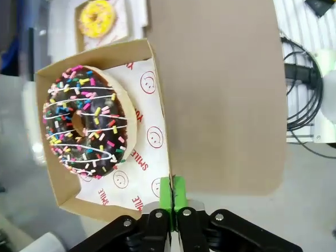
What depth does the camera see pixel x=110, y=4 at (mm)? 394 mm
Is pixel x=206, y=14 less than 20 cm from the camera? no
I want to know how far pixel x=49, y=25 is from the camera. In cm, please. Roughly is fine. 47 cm
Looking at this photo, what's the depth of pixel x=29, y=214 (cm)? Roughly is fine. 244 cm
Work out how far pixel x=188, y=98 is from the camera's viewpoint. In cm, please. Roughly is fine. 40 cm
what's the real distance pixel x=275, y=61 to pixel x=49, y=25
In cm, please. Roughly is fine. 58 cm
